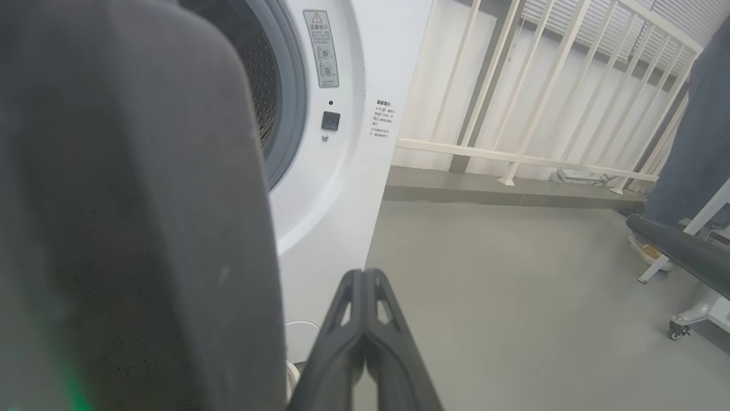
For my depth test, please say which of point (x=306, y=142) and point (x=481, y=115) is the farther object.
The farther one is point (x=481, y=115).

Tell me the distance from the camera to point (x=321, y=238).
Point (x=321, y=238) sits about 489 millimetres away.

Based on this photo, what's the distance between point (x=398, y=86) and point (x=489, y=275)?
The distance is about 765 millimetres.

distance camera point (x=489, y=275)
Maybe 1015 millimetres.

What is the depth value of point (x=398, y=86)?
418 millimetres.

Please compare point (x=373, y=194) and point (x=473, y=62) and say which is nearer to the camera.
The closer one is point (x=373, y=194).

I need the actual distance from point (x=473, y=62) to point (x=373, y=194), not the on-screen one.
Around 1046 millimetres, point to point.

